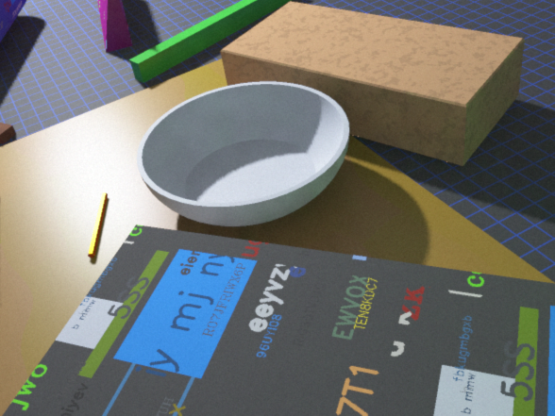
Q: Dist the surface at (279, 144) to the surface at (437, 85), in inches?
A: 3
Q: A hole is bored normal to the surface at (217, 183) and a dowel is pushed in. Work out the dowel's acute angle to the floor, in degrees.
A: 90
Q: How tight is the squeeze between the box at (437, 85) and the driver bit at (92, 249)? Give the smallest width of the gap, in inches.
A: 4
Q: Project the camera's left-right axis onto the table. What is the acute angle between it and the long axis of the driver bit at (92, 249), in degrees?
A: 86
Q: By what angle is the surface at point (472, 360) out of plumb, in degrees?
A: 90
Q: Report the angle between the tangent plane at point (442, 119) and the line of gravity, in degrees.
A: 0
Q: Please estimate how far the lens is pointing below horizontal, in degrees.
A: 40
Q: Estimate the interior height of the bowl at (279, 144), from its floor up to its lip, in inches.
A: 1
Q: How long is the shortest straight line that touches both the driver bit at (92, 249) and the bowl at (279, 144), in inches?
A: 1
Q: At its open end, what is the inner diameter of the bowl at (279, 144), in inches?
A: 4
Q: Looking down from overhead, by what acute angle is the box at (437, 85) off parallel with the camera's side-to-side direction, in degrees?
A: 36
